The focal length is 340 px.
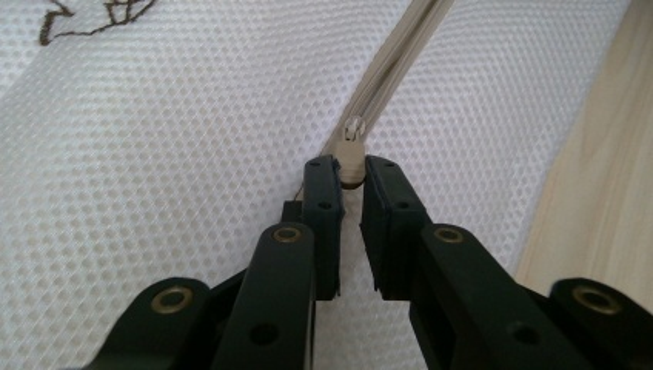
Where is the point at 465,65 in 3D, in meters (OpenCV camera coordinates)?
(0.063, -0.054, 0.150)

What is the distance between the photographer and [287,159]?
12.4 cm

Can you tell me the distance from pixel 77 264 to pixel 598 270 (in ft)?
0.643

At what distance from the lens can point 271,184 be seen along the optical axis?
12.5 centimetres

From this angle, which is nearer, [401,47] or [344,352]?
[344,352]

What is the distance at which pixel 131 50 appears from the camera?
12.9 centimetres

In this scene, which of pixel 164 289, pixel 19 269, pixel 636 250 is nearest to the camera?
pixel 164 289

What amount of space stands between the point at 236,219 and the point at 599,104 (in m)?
0.174

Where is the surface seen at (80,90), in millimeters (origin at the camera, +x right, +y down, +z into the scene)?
(-91, -35, 123)

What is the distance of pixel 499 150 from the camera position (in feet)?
0.468

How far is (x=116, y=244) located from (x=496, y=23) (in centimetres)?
18.7

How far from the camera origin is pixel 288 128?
128 mm

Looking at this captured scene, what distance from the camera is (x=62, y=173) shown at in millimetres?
115

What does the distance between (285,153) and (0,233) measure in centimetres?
9.7

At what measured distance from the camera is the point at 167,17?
134mm

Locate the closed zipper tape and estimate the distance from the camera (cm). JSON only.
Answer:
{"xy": [393, 57], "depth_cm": 14.5}

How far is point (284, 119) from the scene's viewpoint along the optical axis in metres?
0.131

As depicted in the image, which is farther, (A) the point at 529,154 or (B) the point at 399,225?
(A) the point at 529,154
